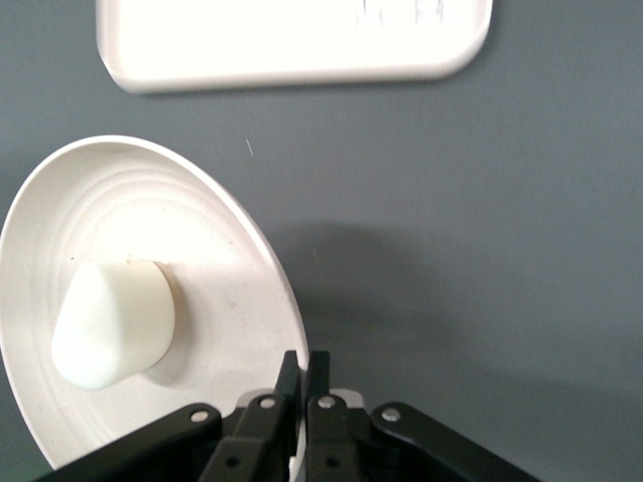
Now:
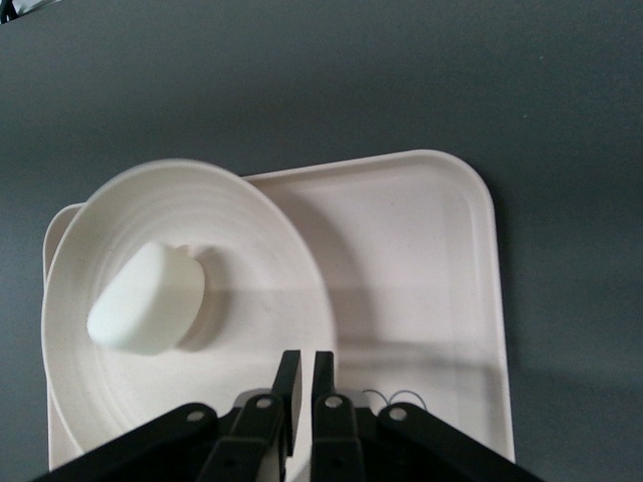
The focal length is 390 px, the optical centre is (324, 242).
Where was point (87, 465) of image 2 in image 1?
on the gripper
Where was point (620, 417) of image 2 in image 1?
out of view
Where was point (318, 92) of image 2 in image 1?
out of view
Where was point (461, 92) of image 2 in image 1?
out of view
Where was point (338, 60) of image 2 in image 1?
out of view
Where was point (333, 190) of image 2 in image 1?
out of view
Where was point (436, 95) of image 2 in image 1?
out of view
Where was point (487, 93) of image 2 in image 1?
out of view
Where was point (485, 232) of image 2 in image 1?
out of view
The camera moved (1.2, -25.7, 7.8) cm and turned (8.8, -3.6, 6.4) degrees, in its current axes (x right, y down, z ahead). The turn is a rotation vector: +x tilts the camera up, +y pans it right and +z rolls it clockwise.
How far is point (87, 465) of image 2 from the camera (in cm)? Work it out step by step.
In image 1: it moves with the camera, so can't triangulate
Depth by eye ≈ 9.3 cm
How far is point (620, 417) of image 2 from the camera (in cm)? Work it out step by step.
In image 1: out of view, so can't triangulate
Depth by eye ≈ 17.3 cm
